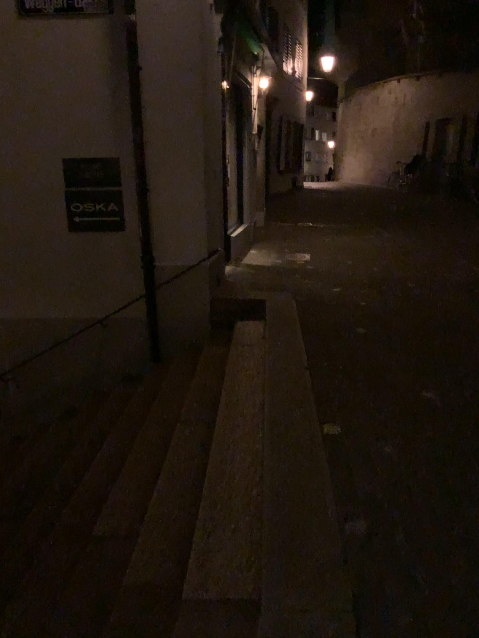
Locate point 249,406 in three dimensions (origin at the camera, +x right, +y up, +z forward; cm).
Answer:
(7, -60, 336)

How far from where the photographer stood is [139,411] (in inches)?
171

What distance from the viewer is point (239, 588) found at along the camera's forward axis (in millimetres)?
1938

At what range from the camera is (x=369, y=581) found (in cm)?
175

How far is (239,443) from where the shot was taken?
9.67 feet

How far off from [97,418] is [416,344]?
2.86 meters

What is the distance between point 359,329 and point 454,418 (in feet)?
5.07

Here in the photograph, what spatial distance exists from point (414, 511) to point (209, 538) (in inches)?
33.2

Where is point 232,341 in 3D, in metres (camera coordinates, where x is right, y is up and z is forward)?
(-0.06, -0.27, 4.91)

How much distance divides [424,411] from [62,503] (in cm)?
239

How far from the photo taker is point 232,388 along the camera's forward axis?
3.77 metres

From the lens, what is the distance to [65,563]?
8.87ft

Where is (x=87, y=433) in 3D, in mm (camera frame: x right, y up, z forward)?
(-1320, -1063, 4602)

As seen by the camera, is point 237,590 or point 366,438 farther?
point 366,438

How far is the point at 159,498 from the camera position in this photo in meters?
2.81

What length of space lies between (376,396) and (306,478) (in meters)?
1.02

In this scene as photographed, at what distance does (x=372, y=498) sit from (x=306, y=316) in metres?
2.62

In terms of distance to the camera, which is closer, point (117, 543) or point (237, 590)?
point (237, 590)

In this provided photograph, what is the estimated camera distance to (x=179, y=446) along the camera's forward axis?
3225 mm

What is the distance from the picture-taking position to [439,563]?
1831 mm
